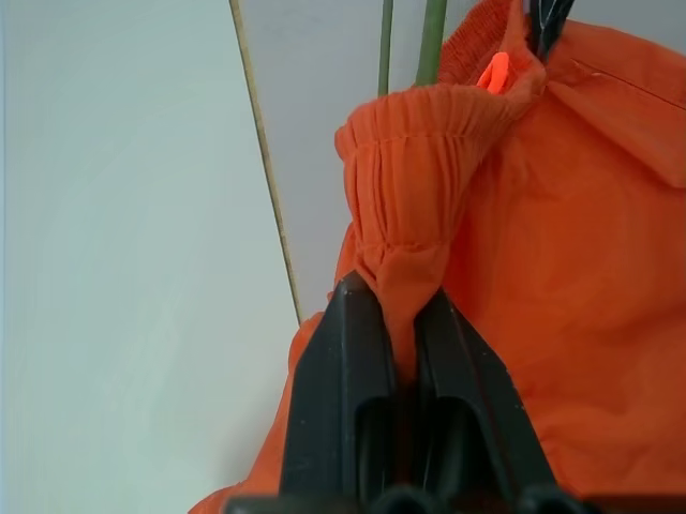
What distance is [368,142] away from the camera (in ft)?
0.233

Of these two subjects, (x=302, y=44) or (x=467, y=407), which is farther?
(x=302, y=44)

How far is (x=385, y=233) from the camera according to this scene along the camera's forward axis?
0.231ft

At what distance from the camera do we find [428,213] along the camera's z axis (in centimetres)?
6.9

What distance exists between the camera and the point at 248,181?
13.87 inches

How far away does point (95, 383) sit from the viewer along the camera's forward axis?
0.379 metres

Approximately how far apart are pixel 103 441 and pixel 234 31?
389 mm

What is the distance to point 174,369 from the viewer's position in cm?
34.4

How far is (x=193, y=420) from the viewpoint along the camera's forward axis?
1.069ft

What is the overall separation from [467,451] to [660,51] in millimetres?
239

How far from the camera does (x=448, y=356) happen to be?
65 millimetres

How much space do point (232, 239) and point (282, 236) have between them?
1.89 inches

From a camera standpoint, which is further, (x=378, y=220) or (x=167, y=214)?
(x=167, y=214)

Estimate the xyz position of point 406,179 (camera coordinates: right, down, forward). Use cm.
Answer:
(1.0, -1.3, 6.9)

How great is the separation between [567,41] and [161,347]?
1.164 ft

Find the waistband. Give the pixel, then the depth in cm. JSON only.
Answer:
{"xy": [412, 171], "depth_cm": 6.8}

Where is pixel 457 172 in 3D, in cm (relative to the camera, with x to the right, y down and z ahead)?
(1.9, -1.4, 7.1)
